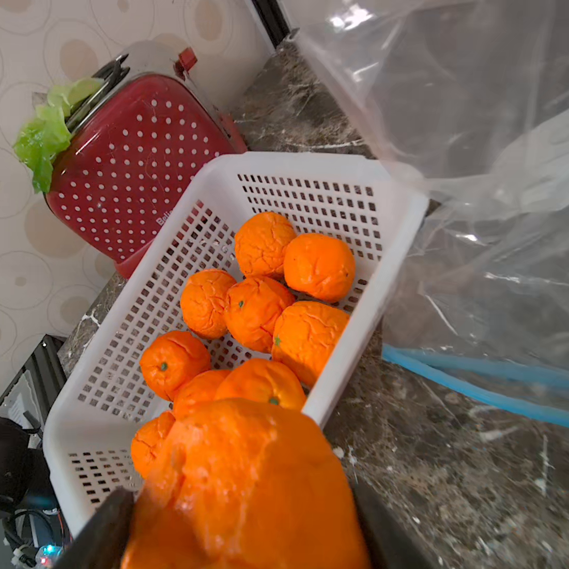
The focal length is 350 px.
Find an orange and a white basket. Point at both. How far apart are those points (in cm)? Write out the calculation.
Orange: pixel (319, 263), depth ≈ 30.7 cm
White basket: pixel (336, 195), depth ≈ 30.3 cm
Difference across the image ≈ 5.7 cm
Depth difference = 30.7 − 30.3 = 0.4 cm
Straight-line distance = √(difference across the image² + depth difference²) = √(5.7² + 0.4²) = 5.7 cm
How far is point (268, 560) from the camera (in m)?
0.066
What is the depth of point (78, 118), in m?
0.425
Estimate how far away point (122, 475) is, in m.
0.342
